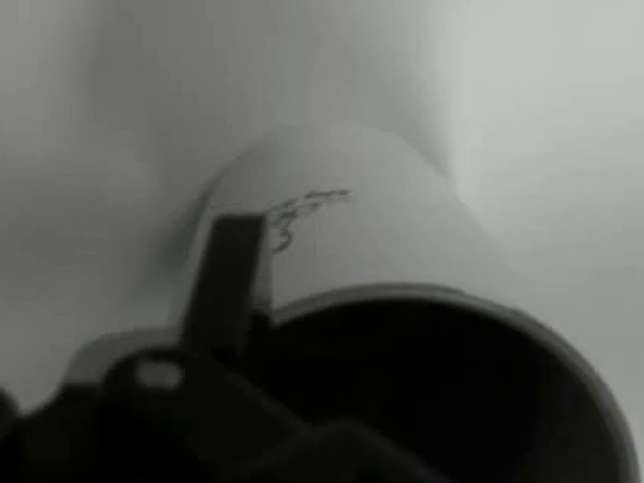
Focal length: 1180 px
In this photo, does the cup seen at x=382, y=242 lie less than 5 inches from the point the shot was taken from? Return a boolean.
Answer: false
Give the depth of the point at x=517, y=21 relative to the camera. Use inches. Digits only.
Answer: 11.6
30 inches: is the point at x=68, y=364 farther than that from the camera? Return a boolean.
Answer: false
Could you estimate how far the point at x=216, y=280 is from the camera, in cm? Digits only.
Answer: 13.8
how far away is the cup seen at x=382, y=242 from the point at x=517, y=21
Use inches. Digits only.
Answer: 4.4
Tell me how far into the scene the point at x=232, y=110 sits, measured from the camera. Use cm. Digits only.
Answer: 29.8
